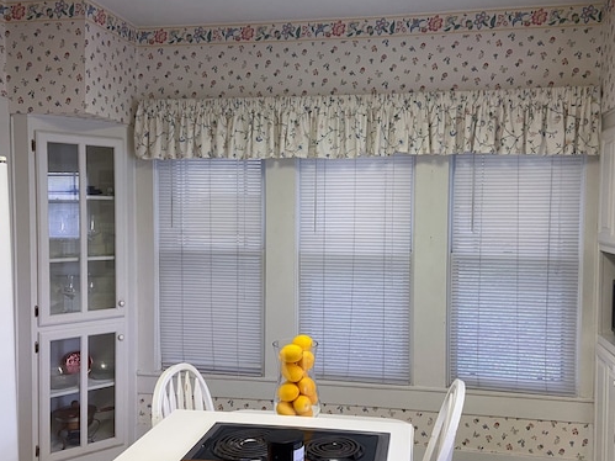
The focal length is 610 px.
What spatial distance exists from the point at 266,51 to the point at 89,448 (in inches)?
101

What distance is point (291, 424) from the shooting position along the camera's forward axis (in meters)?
2.06

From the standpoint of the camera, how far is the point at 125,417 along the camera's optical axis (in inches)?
148

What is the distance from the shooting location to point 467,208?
3.42 meters

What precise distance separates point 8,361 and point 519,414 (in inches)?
102

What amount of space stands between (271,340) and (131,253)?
3.37 ft

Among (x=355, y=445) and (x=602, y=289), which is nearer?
(x=355, y=445)

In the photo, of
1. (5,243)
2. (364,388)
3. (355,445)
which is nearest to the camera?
(355,445)

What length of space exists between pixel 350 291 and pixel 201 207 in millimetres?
1049

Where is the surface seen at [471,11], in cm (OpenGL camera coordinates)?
(90, 120, -334)

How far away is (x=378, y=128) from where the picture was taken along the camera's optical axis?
337 cm

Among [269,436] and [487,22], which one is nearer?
[269,436]

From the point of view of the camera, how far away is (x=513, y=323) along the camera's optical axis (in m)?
3.40

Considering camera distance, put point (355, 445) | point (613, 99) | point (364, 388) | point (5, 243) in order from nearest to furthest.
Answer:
point (355, 445) → point (5, 243) → point (613, 99) → point (364, 388)

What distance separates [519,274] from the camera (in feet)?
11.1

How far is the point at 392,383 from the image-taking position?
3532mm

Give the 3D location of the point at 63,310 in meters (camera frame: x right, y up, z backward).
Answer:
(-1.39, -0.45, -3.51)

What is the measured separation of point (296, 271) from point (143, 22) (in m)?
1.73

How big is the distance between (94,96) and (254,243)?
3.97ft

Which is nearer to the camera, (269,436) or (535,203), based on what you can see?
(269,436)

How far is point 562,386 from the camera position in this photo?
3355 mm

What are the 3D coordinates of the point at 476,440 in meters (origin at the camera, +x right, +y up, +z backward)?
(0.95, -1.19, -3.40)

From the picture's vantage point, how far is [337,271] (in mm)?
3608
